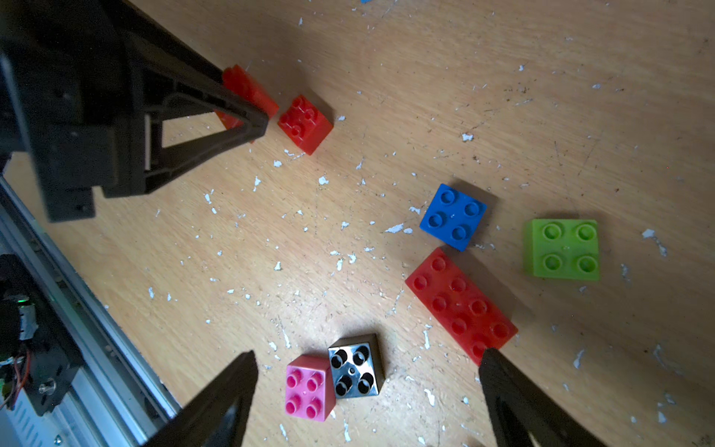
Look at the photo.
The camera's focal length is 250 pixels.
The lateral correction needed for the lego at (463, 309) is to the right.
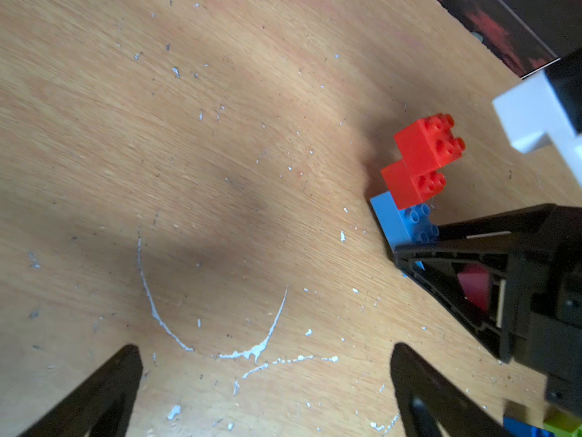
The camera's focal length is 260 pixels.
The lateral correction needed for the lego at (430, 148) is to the right.
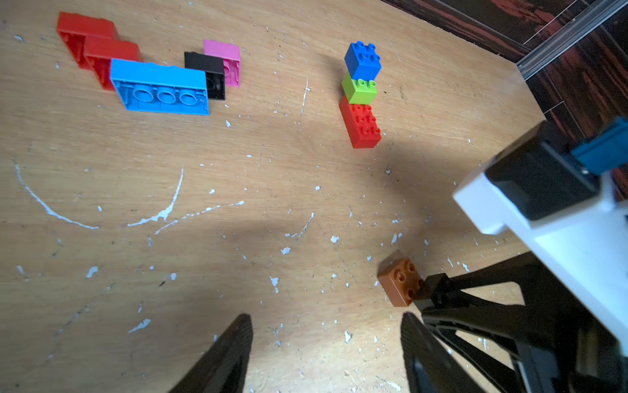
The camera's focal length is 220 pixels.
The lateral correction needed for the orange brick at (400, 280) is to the right.
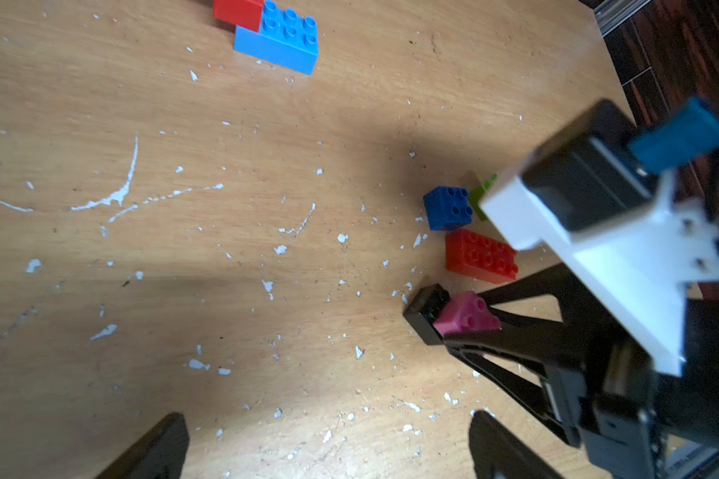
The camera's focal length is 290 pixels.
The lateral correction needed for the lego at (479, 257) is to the right.
